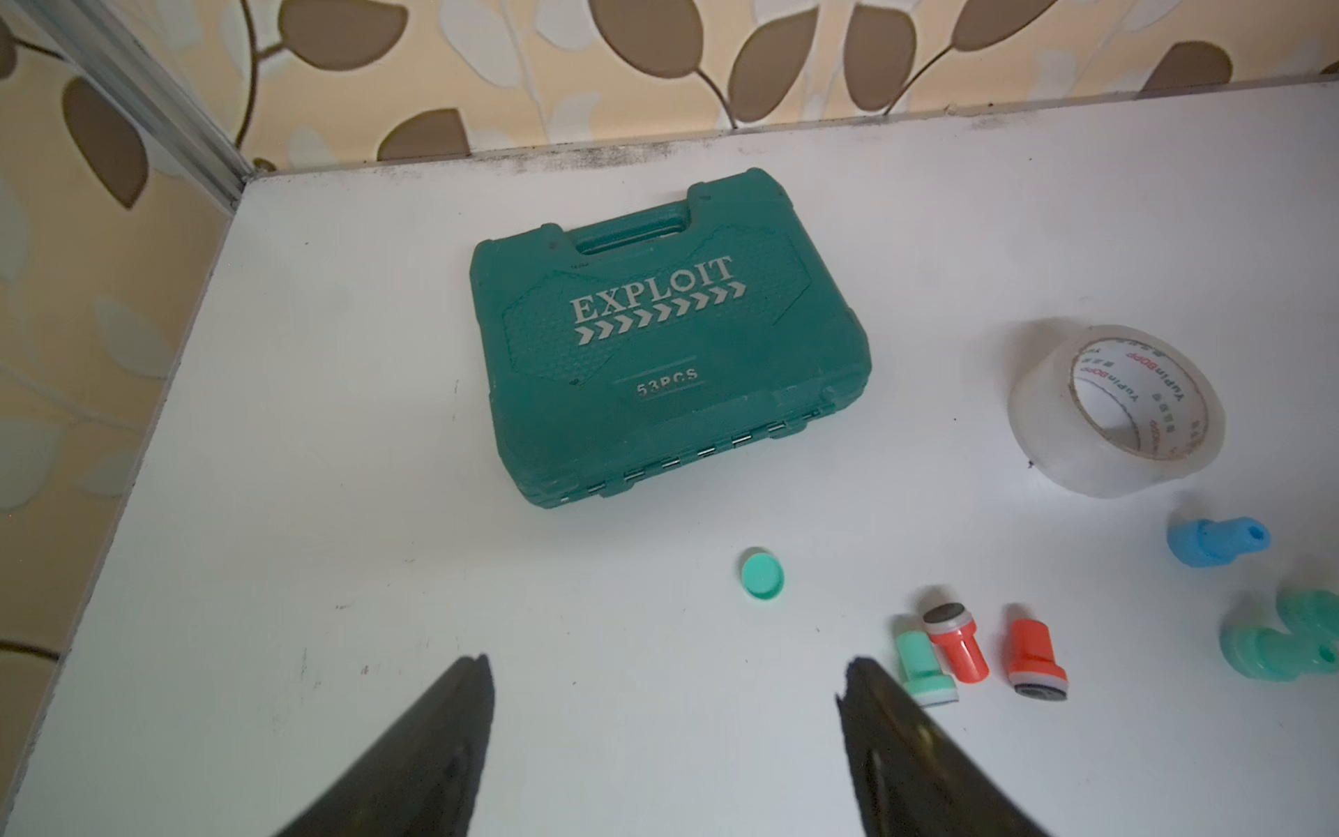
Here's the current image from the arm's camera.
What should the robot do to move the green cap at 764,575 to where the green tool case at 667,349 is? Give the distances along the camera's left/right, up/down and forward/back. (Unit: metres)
left: 0.061 meters, up: 0.134 meters, forward: 0.009 meters
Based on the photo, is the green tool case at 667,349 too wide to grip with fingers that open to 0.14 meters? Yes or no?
yes
